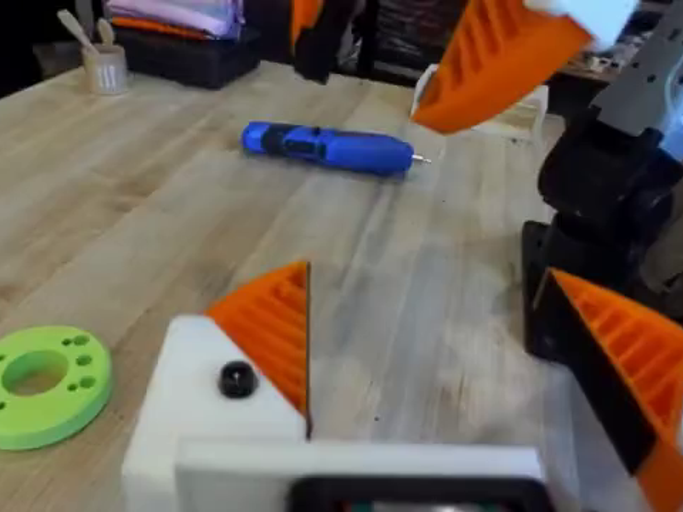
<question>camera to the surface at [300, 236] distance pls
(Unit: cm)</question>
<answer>50.3cm.</answer>
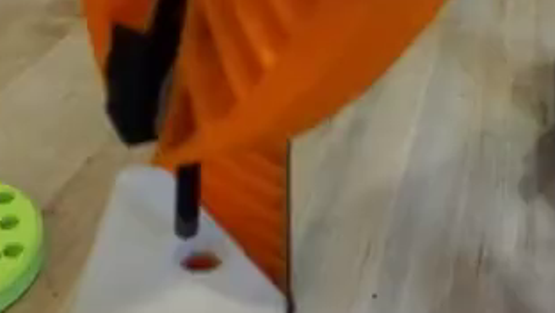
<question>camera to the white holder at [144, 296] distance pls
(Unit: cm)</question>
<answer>12.2cm.</answer>
